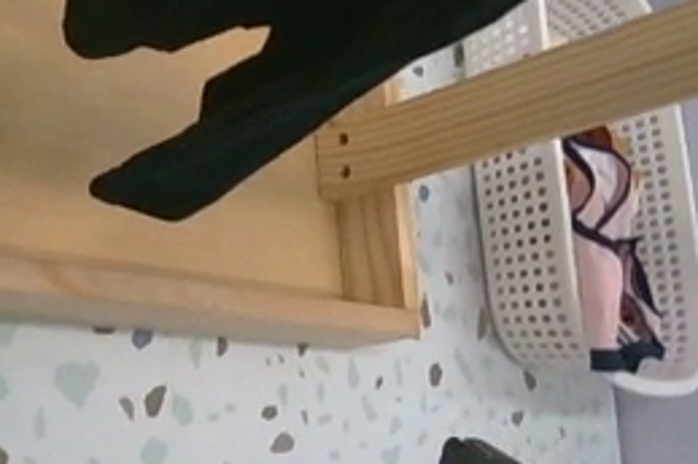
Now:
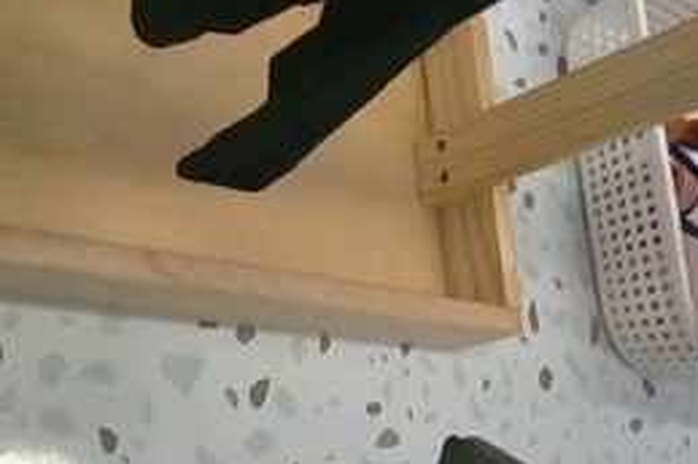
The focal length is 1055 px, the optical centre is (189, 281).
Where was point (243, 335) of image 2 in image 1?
[140, 340]
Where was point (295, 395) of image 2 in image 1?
[191, 401]
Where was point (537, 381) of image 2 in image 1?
[427, 378]
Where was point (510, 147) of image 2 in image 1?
[417, 145]
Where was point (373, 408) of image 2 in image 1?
[269, 412]
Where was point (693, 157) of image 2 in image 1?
[584, 155]
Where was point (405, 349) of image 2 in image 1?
[302, 349]
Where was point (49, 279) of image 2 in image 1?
out of view
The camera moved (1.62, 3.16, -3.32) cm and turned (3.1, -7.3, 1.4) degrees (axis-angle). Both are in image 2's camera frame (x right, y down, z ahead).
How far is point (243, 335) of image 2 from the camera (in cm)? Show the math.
Same point in image 1: (140, 340)
Lens distortion: small
With the camera's turn undone = (140, 340) rotated by (-3.1, 7.3, -1.4) degrees = (277, 397)
Disparity in y = 397 − 335 = 62 px
Pixels from centre = 397 − 281 = 116 px
Depth = (focal length × move down − pixels from centre × move ahead) ÷ disparity = (1055 × 3.16 − 116 × (-3.32)) ÷ 62 = (3333.8 − (-385.12)) ÷ 62 = 3718.92 ÷ 62 = 60.0 cm
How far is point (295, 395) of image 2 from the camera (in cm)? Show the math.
Same point in image 1: (191, 401)
Lens distortion: small
With the camera's turn undone = (191, 401) rotated by (-3.1, 7.3, -1.4) degrees = (330, 459)
Disparity in y = 459 − 395 = 64 px
Pixels from centre = 459 − 281 = 178 px
Depth = (focal length × move down − pixels from centre × move ahead) ÷ disparity = (1055 × 3.16 − 178 × (-3.32)) ÷ 64 = (3333.8 − (-590.96)) ÷ 64 = 3924.76 ÷ 64 = 61.3 cm
